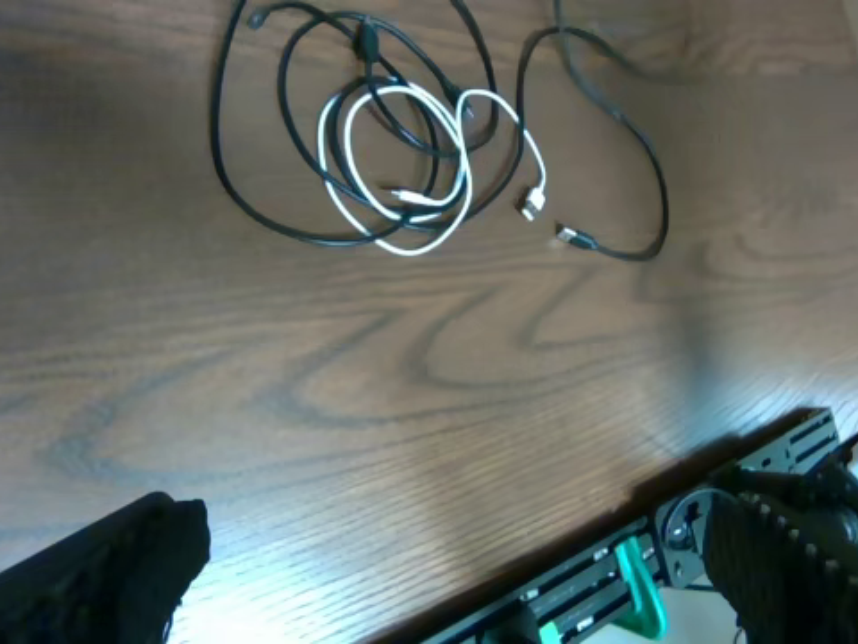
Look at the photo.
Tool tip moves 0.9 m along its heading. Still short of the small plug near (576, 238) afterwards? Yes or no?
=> No.
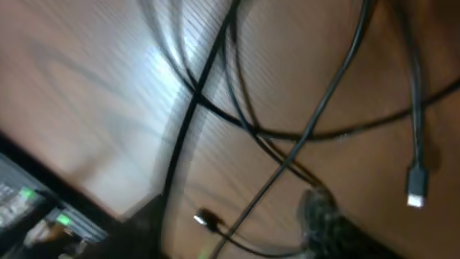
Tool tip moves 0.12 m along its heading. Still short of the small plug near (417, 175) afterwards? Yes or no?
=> No.
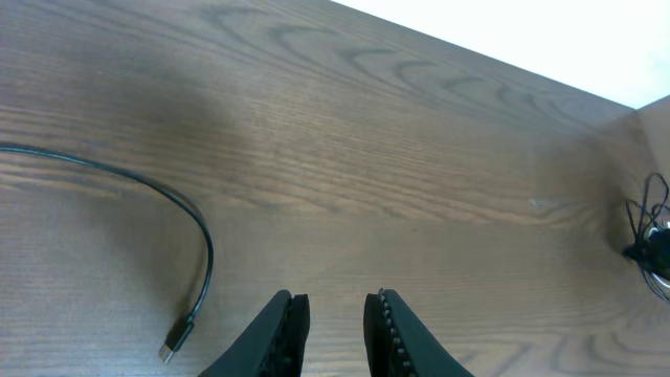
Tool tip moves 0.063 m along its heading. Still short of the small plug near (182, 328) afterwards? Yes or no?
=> Yes.
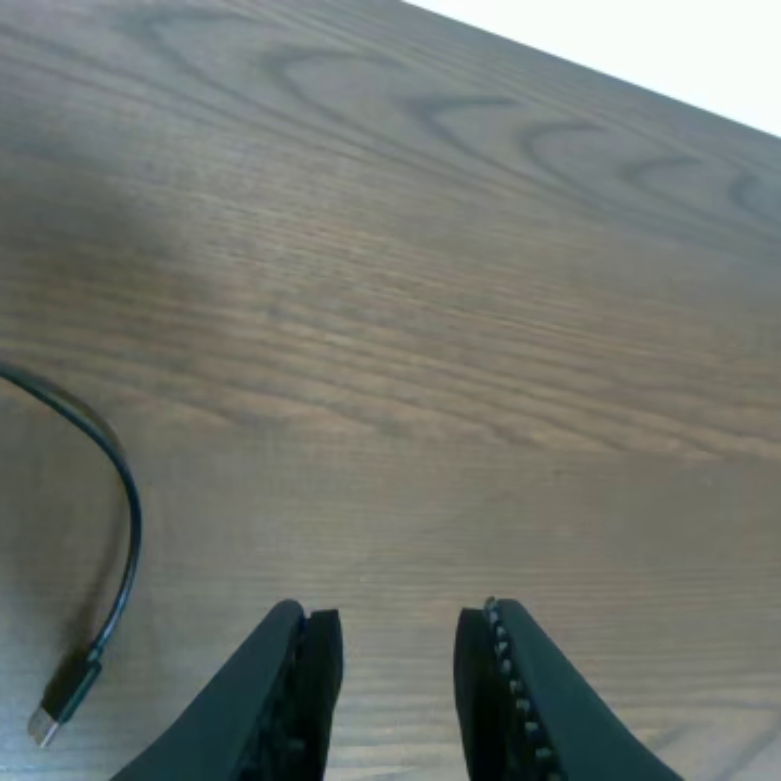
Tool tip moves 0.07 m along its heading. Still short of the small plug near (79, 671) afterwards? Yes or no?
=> Yes.
